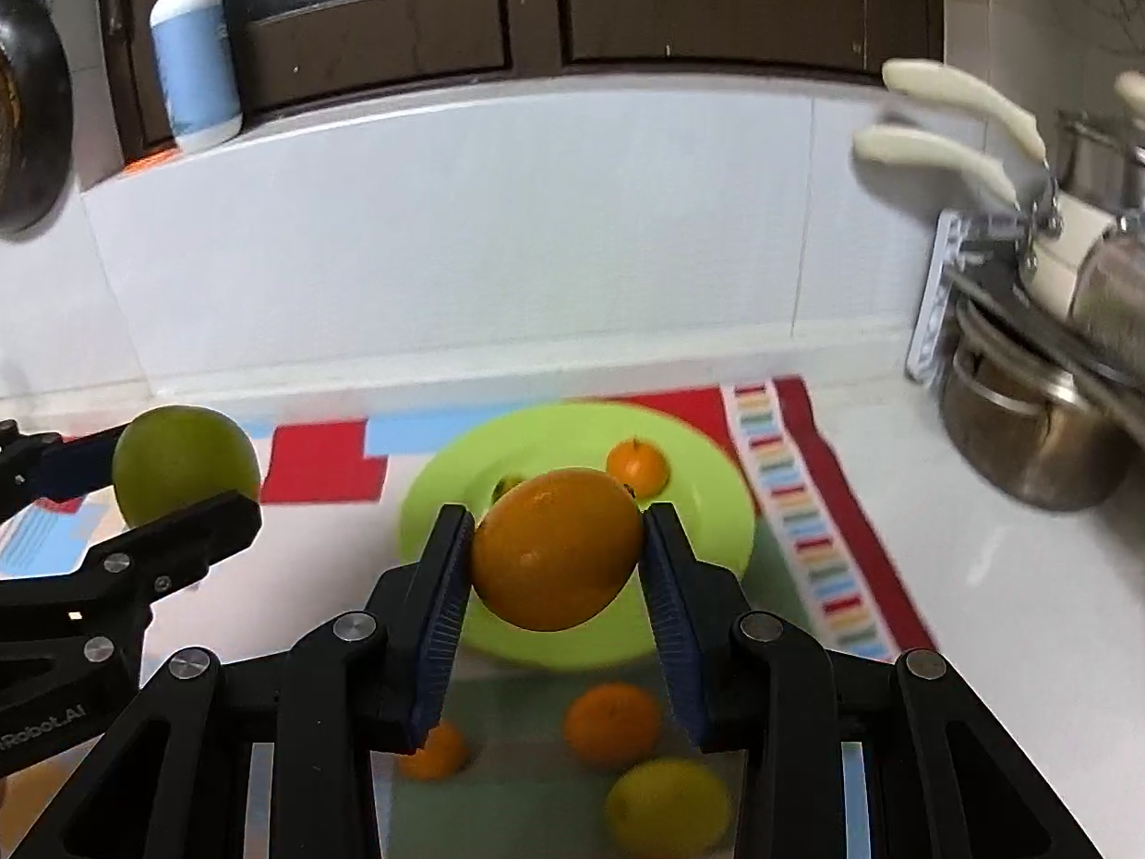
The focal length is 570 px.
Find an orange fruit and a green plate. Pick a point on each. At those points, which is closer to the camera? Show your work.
Orange fruit: at (555, 549), depth ≈ 10.2 cm
Green plate: at (535, 441), depth ≈ 41.3 cm
Comparison: 10.2 < 41.3
Closer to the camera: orange fruit
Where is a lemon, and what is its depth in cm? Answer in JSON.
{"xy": [668, 812], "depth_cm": 16.6}
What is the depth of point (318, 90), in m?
0.392
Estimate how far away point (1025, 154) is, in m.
0.274
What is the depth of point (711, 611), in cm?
7.8
